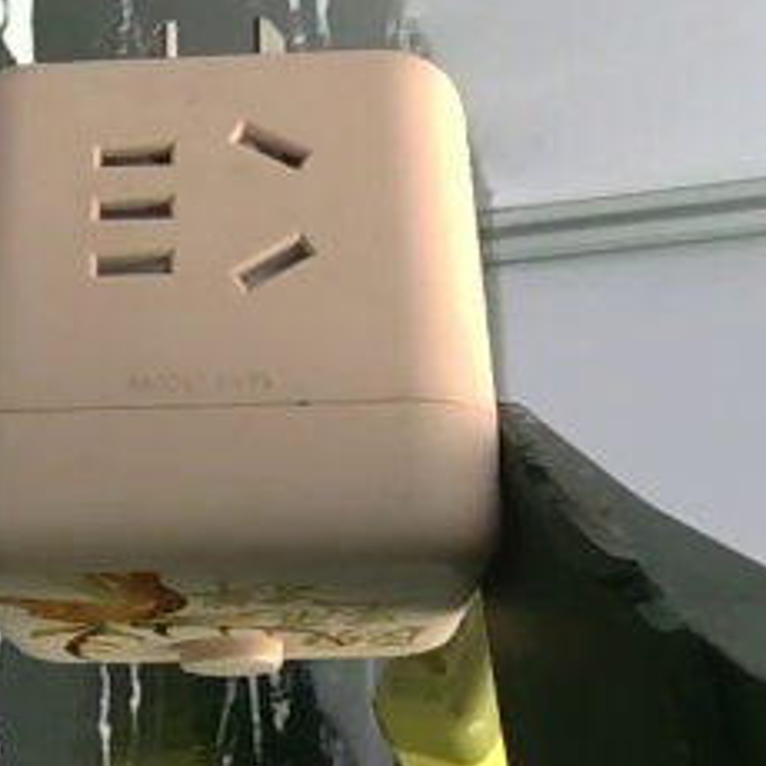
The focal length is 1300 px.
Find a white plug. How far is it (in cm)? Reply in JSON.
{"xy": [214, 444], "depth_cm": 12.2}
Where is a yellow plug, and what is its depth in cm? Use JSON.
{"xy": [437, 707], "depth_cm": 28.9}
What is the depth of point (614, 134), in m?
0.711
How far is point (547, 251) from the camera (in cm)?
79.8
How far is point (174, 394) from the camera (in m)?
0.124
